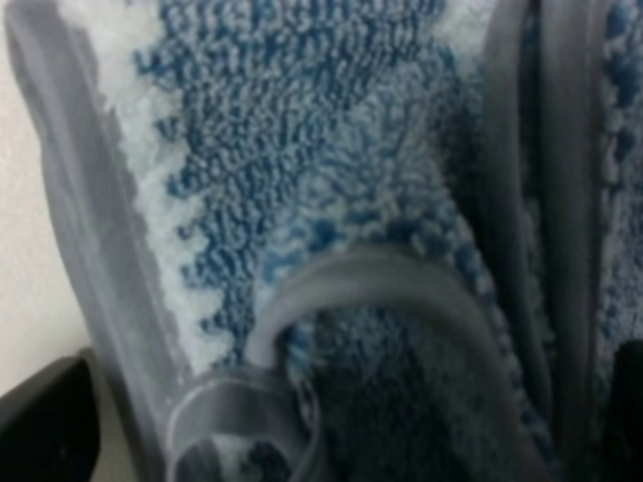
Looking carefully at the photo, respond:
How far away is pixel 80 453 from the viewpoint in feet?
0.335

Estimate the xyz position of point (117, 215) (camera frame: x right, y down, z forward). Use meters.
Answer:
(-0.033, -0.004, 0.099)

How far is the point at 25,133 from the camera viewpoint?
4.25 inches

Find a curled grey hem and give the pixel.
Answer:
[362,287]

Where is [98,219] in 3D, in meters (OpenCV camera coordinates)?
(-0.036, -0.003, 0.100)

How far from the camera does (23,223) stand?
0.110 metres

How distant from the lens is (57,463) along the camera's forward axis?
9.5 cm

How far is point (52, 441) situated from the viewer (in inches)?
3.66

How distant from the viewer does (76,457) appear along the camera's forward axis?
0.100 metres

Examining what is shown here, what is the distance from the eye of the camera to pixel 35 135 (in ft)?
0.356

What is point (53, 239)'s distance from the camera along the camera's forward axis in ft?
0.365
